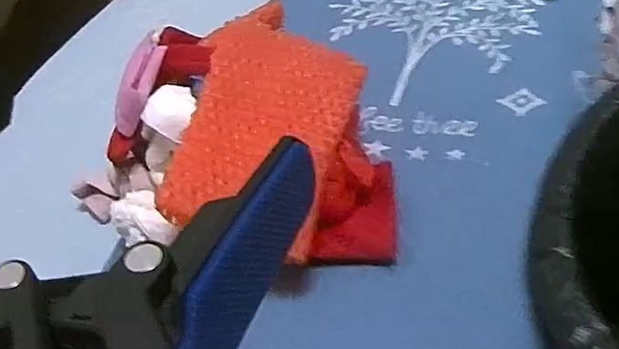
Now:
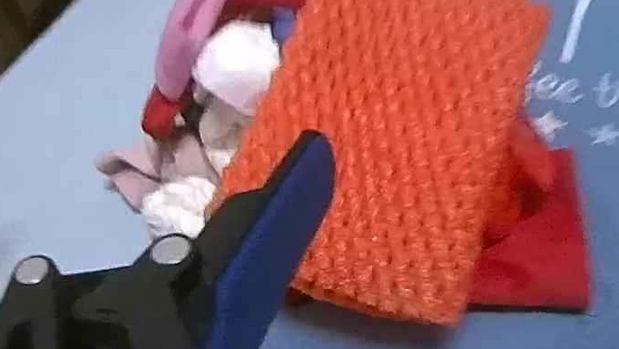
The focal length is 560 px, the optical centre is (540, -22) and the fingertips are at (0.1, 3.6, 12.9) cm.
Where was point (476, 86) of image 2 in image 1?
[314, 119]
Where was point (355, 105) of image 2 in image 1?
[241, 134]
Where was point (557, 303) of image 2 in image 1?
[375, 258]
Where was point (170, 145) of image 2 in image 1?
[125, 170]
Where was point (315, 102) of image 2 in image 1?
[217, 133]
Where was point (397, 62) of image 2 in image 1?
[266, 106]
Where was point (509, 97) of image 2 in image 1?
[336, 124]
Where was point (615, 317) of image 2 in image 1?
[414, 267]
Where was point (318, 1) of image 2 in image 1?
[217, 67]
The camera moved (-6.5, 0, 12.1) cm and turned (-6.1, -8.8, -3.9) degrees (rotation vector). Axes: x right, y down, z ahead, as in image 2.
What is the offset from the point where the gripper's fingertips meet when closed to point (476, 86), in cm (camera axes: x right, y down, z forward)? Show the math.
Same point in image 1: (314, 119)
Lens distortion: too large to triangulate
Depth ~ 20.2 cm
Right of the camera = (x - centre x) * depth / focal length = (476 - 540) * 20.2 / 560 = -2.3 cm
Down from the camera = (y - centre y) * depth / focal length = (86 - (-22)) * 20.2 / 560 = 3.9 cm
Offset = (right, down, depth) - fingertips = (-2.3, 3.9, 20.2) - (0.1, 3.6, 12.9) = (-2.4, 0.3, 7.3) cm
Would closing now pinch that exact spot? no
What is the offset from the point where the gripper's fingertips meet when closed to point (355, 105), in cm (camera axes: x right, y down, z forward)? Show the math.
Same point in image 1: (241, 134)
Lens distortion: too large to triangulate
Depth ~ 19.2 cm
Right of the camera ~ -6.7 cm
Down from the camera ~ 4.6 cm
Offset = (right, down, depth) - fingertips = (-6.7, 4.6, 19.2) - (0.1, 3.6, 12.9) = (-6.8, 1.0, 6.3) cm
Would closing now pinch that exact spot? no
